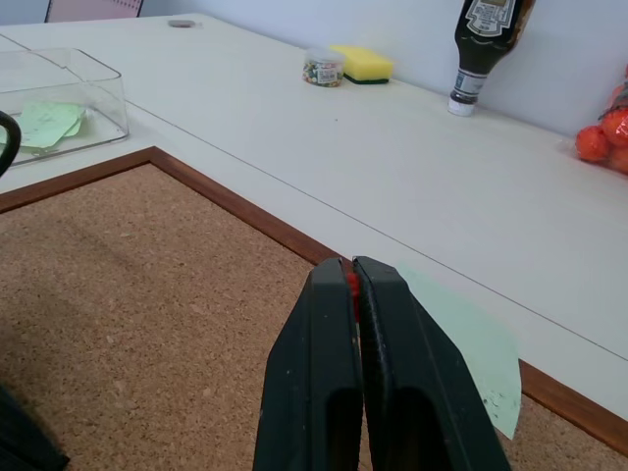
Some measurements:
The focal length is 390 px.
Operator: How far into the scene is the spot at pixel x=409, y=339, counting from the camera, in mm?
Robot: 66
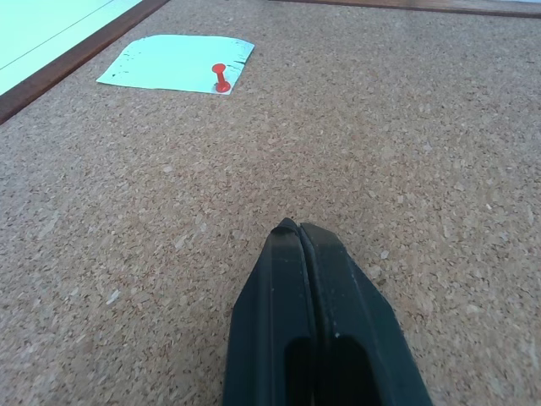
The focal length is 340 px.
Operator: How far into the scene is the spot at pixel x=220, y=178, counting from the camera, in mm?
Robot: 127
